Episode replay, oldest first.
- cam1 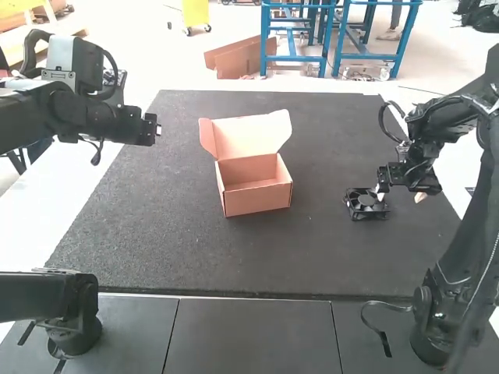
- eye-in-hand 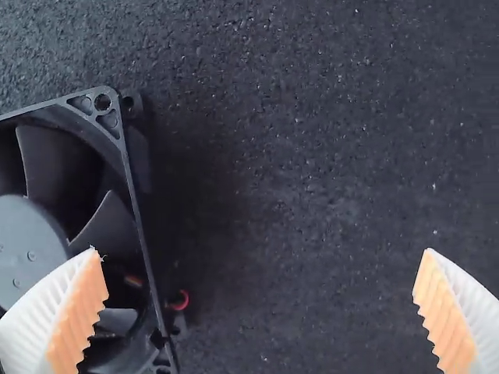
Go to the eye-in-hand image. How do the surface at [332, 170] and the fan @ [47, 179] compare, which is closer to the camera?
fan @ [47, 179]
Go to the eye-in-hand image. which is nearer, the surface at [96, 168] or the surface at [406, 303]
surface at [96, 168]
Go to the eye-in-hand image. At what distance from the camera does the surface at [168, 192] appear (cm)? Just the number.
14.4
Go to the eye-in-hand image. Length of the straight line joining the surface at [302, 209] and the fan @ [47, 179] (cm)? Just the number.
8.5
